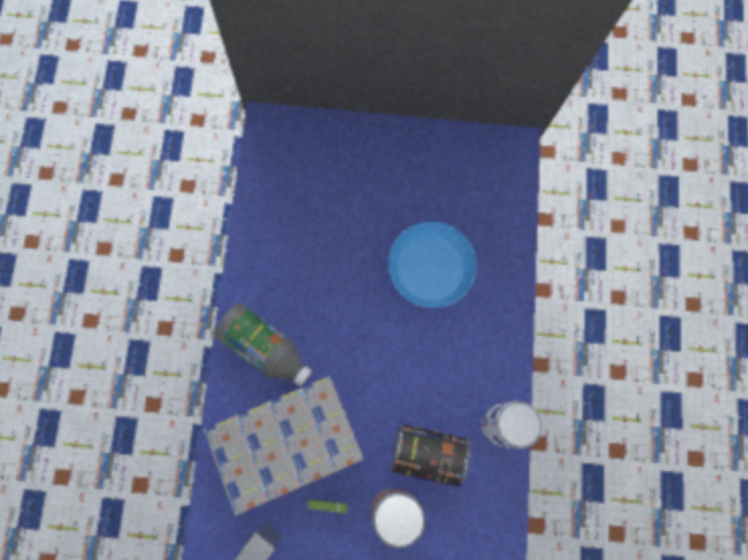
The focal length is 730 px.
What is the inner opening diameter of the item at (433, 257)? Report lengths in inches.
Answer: Around 5.6 in
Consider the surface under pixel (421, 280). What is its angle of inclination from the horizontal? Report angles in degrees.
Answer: Around 0°
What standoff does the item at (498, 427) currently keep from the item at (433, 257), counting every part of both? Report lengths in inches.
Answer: Around 6.9 in
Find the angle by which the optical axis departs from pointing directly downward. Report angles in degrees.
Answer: Around 12°
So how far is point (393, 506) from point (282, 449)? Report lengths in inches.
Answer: Around 7.4 in
